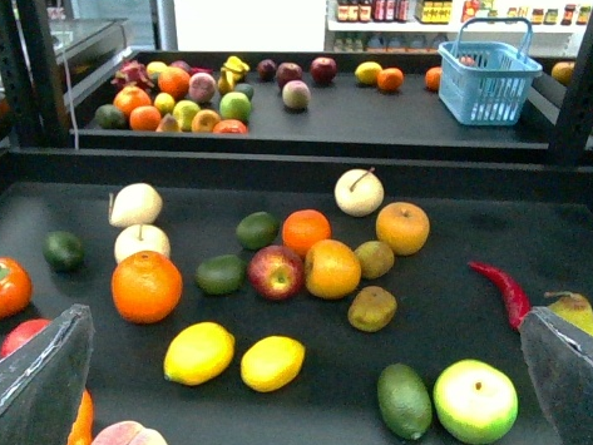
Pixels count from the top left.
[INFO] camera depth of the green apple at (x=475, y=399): 55 cm
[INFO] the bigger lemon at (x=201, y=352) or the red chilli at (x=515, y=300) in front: The bigger lemon
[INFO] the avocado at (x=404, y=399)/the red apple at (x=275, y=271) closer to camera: The avocado
